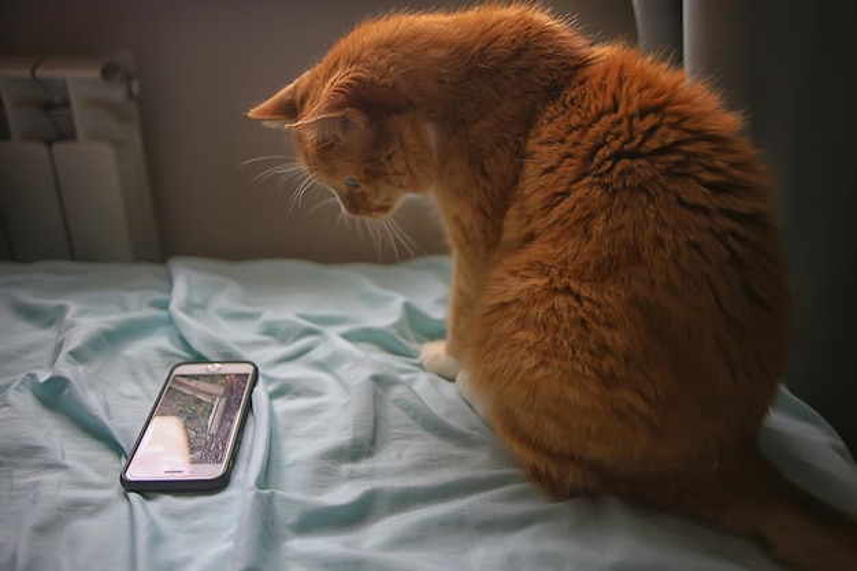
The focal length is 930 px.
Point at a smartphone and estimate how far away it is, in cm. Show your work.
Location: (192, 429)
Edges: (148, 490), (241, 362)
Apparent size = sqrt((241 - 148)^2 + (490 - 362)^2) = 158 px
Actual size ≈ 11.5 cm
Distance from the camera = focal length * actual size / apparent size = 930 * 11.5 / 158 = 67.7 cm
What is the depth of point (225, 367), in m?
0.74
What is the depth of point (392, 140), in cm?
68.7
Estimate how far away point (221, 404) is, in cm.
70.2
